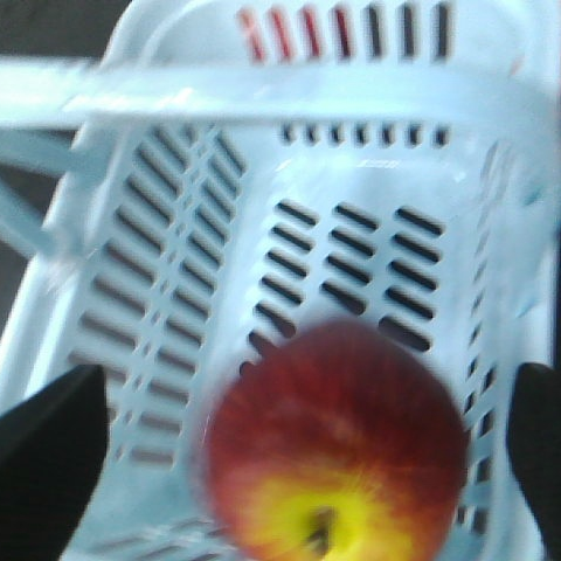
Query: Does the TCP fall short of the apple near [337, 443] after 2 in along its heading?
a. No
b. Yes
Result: a. No
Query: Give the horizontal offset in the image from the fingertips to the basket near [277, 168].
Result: 1.9 cm left
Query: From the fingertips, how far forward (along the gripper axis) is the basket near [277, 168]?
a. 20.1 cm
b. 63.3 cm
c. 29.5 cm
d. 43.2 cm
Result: c. 29.5 cm
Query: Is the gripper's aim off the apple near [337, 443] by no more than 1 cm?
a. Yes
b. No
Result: b. No
